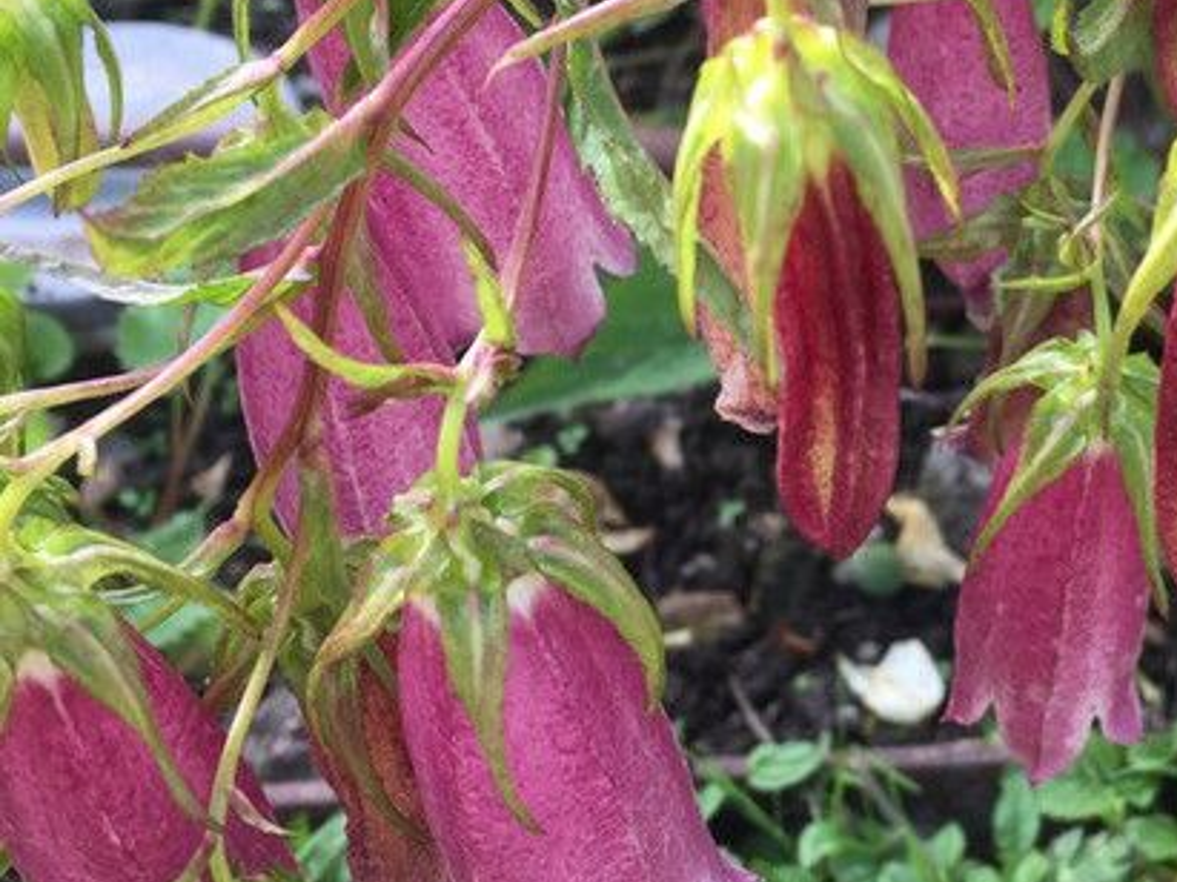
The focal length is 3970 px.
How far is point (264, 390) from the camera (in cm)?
46.9
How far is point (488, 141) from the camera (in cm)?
47.2
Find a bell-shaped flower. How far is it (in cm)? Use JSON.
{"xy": [545, 757], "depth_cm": 43.2}
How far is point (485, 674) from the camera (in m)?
0.42
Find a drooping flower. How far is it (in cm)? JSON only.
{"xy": [814, 253], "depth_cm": 38.1}
